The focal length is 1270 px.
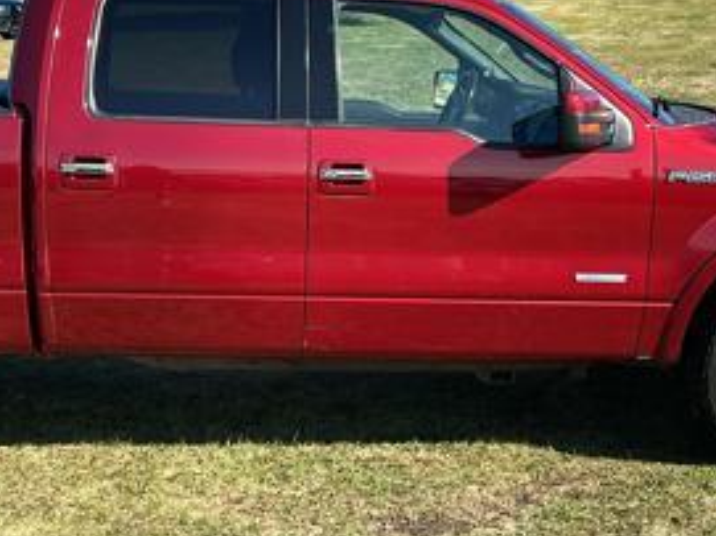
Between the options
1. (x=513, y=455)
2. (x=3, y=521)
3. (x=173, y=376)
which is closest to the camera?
(x=3, y=521)

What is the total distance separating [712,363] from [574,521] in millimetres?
848

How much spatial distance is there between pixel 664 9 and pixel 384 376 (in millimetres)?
25044

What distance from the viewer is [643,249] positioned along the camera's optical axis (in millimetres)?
4727

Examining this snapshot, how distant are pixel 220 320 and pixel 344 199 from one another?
636 mm

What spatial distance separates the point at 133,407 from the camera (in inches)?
216

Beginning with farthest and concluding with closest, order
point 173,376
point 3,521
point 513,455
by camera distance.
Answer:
point 173,376 > point 513,455 > point 3,521

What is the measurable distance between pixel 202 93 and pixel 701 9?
1029 inches

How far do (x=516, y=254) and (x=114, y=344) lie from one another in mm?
1501

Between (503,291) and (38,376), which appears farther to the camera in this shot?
(38,376)

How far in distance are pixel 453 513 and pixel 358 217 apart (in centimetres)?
108

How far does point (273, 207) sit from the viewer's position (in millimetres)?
4501

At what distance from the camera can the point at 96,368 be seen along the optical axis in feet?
19.8

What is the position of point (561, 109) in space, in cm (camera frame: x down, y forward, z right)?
(-57, 460, 72)

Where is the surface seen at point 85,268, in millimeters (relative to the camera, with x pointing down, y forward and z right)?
(2, 4498, -978)

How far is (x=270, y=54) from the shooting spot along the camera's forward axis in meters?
4.61

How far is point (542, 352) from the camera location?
481 cm

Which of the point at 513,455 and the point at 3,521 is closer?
the point at 3,521

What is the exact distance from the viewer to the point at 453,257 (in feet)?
15.2

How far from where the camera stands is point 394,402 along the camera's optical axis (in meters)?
5.63

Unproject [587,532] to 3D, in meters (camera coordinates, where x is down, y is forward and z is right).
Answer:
(0.88, 4.38, 0.76)

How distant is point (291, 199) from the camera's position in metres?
4.50
